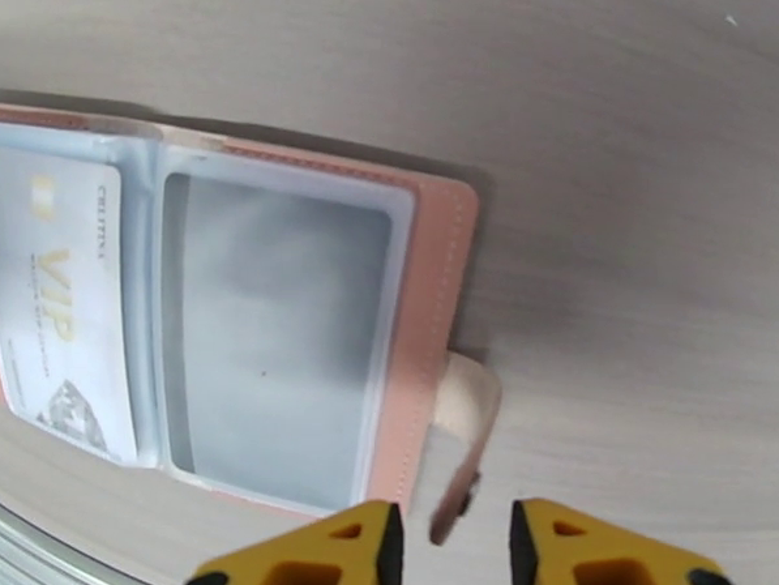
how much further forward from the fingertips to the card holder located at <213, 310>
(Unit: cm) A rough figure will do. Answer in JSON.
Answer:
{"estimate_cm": 4}
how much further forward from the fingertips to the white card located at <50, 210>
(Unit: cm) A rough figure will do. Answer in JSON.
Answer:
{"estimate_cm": 4}
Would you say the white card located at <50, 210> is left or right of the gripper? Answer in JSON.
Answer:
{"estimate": "left"}
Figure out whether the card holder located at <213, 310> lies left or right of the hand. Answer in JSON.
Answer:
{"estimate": "left"}
